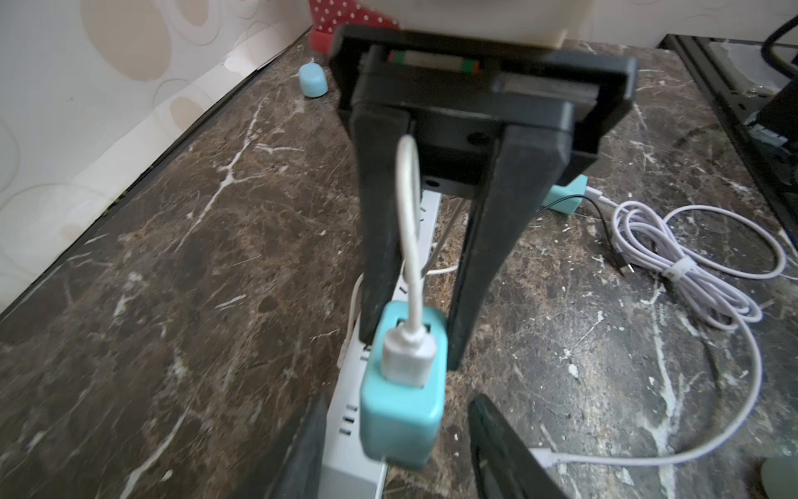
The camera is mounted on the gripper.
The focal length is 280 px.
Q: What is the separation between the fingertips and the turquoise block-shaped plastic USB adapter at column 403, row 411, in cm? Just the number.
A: 1.7
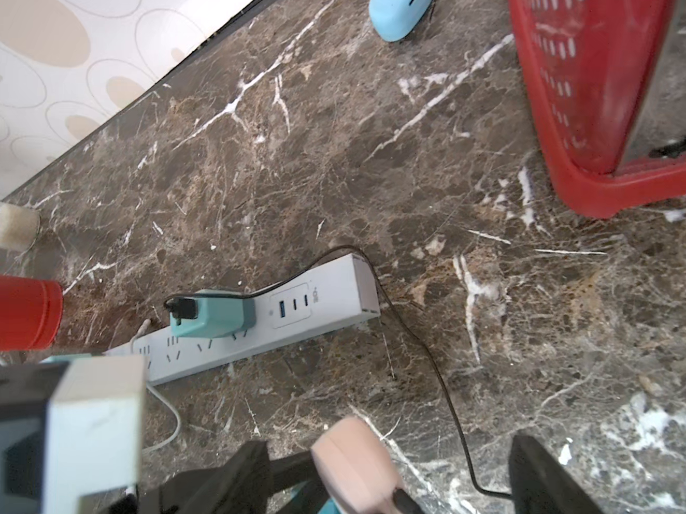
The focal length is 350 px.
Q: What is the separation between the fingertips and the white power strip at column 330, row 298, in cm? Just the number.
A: 16.9
